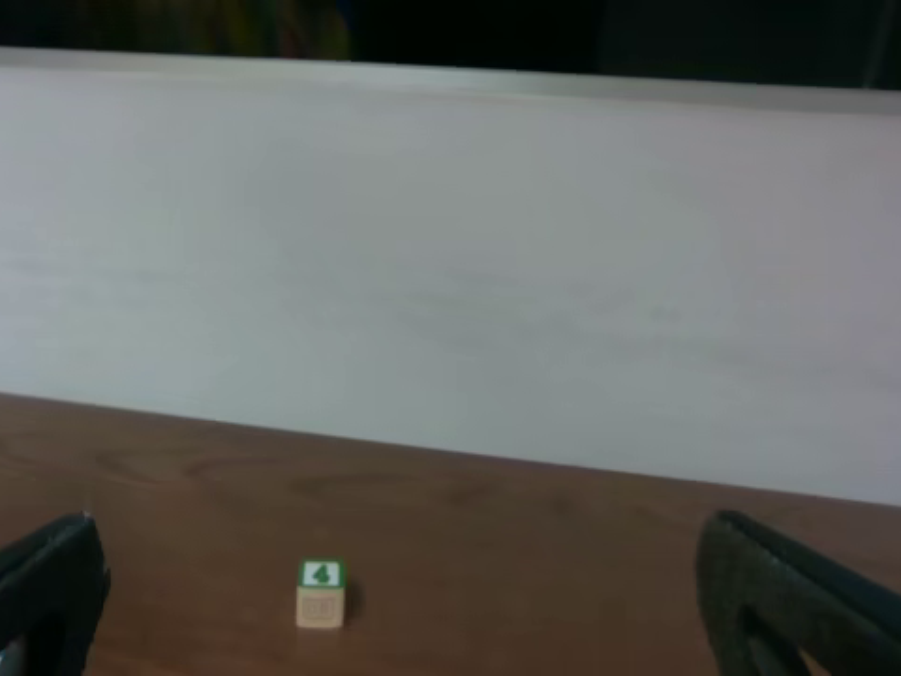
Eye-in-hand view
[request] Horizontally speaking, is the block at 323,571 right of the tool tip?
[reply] No
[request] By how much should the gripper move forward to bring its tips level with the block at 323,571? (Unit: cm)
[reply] 22.5cm
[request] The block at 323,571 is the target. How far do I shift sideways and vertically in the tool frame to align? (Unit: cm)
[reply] Left by 4.5cm, down by 23.3cm
